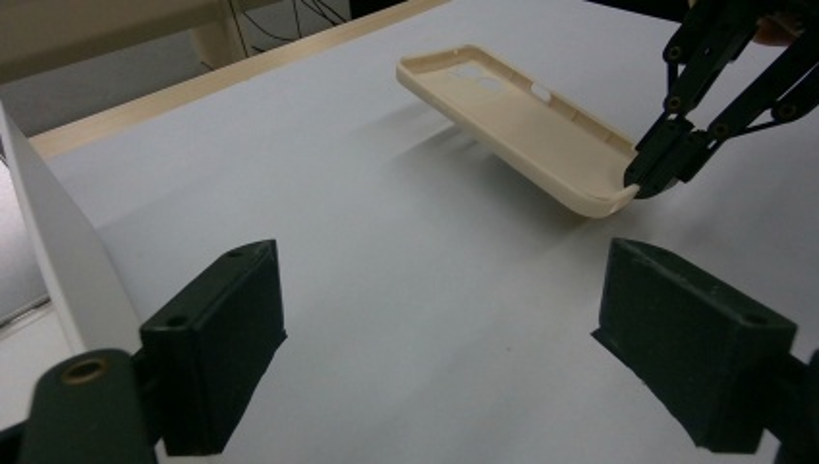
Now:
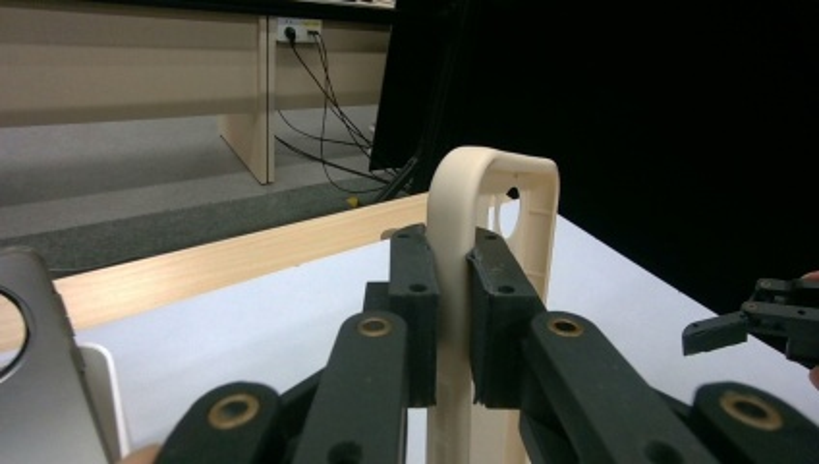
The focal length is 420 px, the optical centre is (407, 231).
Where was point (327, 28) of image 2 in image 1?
out of view
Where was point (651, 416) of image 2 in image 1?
on the gripper
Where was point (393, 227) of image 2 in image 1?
[355, 40]
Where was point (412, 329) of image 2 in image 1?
on the gripper
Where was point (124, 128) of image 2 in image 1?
[108, 80]
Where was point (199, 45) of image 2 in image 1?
out of view
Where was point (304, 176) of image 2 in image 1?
hidden
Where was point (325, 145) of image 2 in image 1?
hidden
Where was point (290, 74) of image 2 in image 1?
out of view
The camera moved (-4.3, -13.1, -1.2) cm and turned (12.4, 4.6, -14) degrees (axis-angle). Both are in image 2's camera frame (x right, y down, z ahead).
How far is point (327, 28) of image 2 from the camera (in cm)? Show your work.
Same point in image 1: out of view, so can't triangulate
Depth ≈ 156.3 cm
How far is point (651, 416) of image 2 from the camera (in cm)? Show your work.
Same point in image 1: it moves with the camera, so can't triangulate
Depth ≈ 5.1 cm
